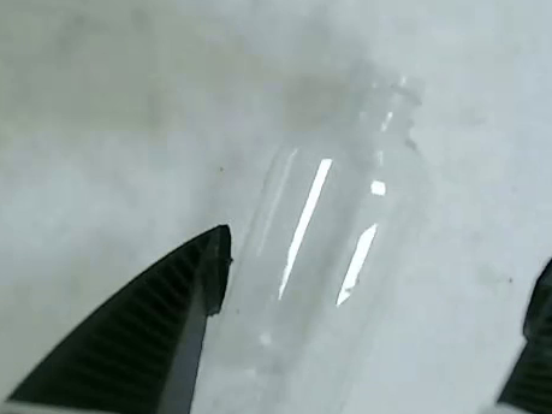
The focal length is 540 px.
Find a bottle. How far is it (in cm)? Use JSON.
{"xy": [339, 210], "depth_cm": 16.7}
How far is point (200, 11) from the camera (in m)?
0.15
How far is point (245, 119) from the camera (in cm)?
15.7
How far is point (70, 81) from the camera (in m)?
0.15
